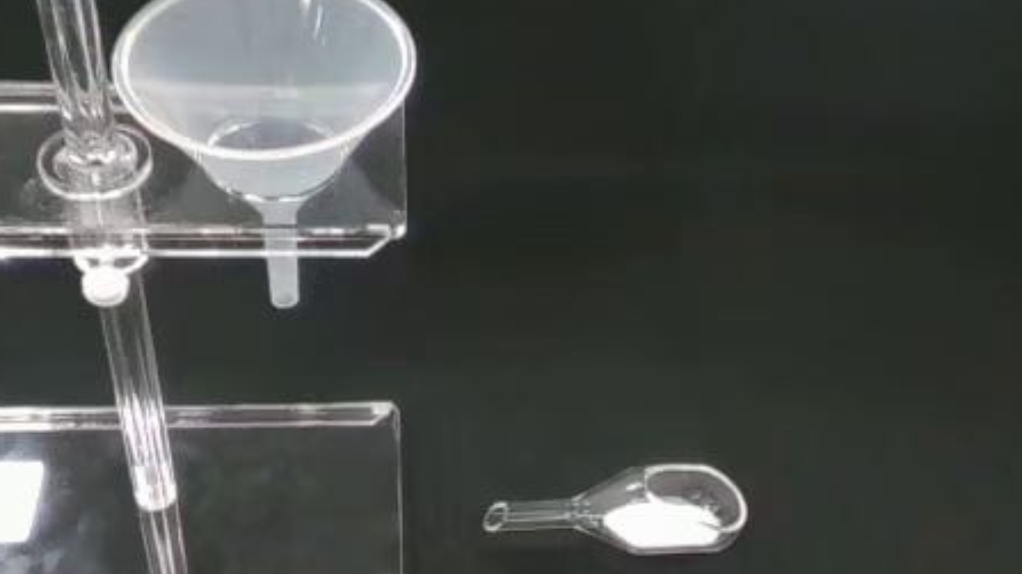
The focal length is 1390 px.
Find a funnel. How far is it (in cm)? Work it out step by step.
Pixel: (264, 69)
Edge pixels: (201, 169), (399, 21)
Size in the image = √((399 - 201)² + (169 - 21)²) = 247 px
True size ≈ 7.6 cm
Distance = focal length × true size / size in the image = 1390 × 7.6 / 247 = 42.8 cm
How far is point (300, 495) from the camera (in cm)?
57.5
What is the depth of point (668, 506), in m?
0.572
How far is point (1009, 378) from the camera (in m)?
0.649
